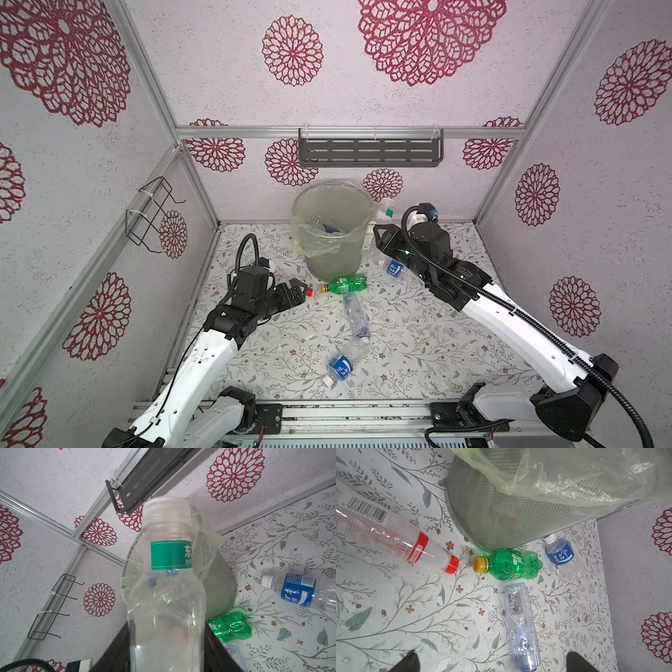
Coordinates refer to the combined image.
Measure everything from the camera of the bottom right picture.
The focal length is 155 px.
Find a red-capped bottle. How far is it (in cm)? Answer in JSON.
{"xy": [364, 528], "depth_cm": 17.8}
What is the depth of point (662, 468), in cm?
11.6
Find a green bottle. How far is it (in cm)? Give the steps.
Pixel: (512, 565)
Edges: (507, 549), (508, 579)
Size in pixels = √((508 − 507)² + (579 − 549)²) = 30 px
Actual size ≈ 5.7 cm
Depth = focal length × actual size ÷ size in pixels = 155 × 5.7 ÷ 30 = 29.4 cm
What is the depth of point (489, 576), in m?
0.334
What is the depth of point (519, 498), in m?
0.189
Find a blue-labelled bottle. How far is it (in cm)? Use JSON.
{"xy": [562, 555], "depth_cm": 43.3}
